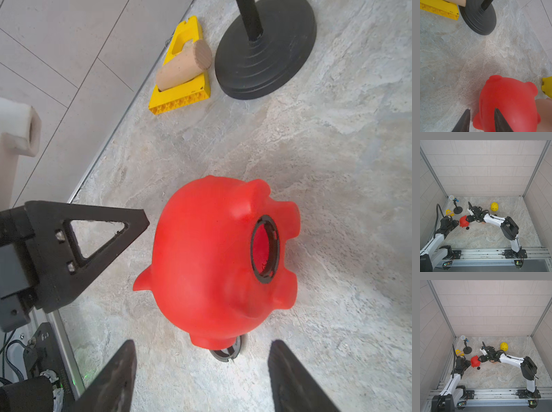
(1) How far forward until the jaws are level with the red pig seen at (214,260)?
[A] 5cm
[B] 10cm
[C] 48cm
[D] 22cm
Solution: [A] 5cm
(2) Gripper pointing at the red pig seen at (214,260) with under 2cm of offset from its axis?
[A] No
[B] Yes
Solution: [B] Yes
